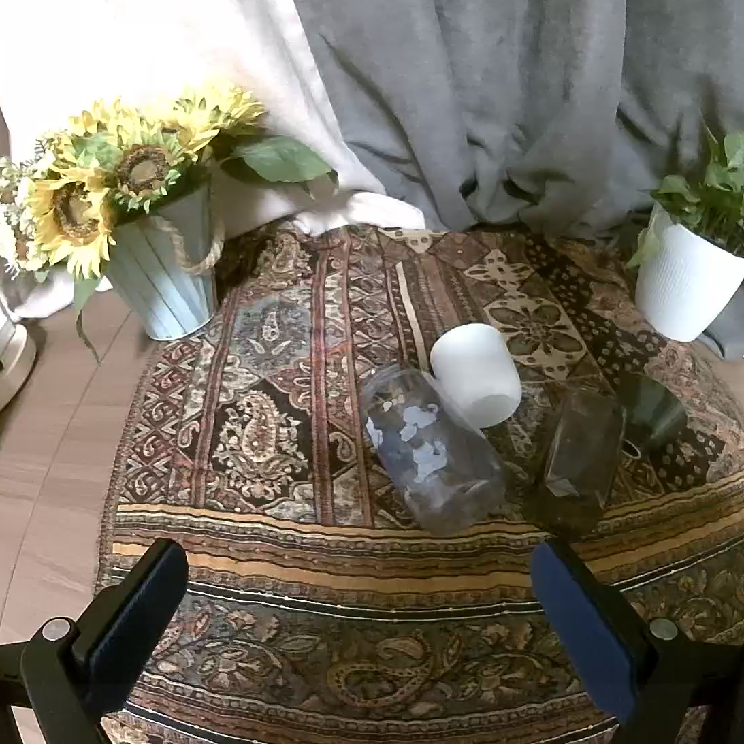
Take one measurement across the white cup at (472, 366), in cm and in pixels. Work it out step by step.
Real size ≈ 8.4 cm
Opposite edges: (456, 327), (497, 423)
Size in the image = √((497 − 456)² + (423 − 327)²) = 104 px
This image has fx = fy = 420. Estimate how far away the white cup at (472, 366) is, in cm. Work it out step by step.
Depth = focal length × real size / size in the image = 420 × 8.4 / 104 = 33.9 cm
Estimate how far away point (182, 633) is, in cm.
24.9
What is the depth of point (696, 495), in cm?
28.7
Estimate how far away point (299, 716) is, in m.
0.215
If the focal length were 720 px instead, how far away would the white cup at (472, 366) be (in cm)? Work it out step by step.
Depth = focal length × real size / size in the image = 720 × 8.4 / 104 = 58.2 cm
